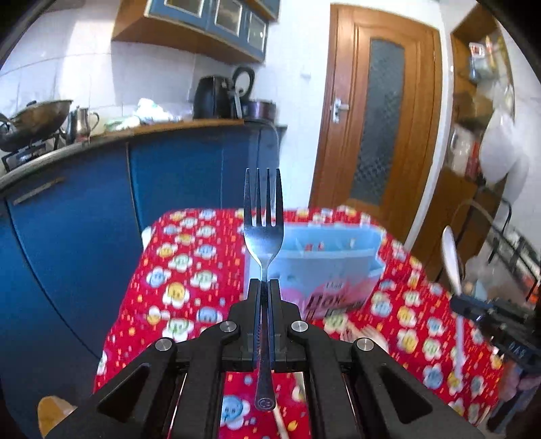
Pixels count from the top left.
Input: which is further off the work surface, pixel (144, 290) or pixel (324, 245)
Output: Pixel (324, 245) is higher.
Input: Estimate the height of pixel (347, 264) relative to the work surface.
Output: It's 3.6 inches up.
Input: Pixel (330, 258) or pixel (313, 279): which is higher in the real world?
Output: It's pixel (330, 258).
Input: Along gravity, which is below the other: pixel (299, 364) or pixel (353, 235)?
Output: Pixel (353, 235) is lower.
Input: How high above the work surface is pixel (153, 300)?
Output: Its height is 0.0 inches.
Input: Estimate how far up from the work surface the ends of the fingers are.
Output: The drop is 5.1 inches.
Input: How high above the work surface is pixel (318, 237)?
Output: It's 3.4 inches up.
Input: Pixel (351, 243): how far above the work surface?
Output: It's 2.9 inches up.
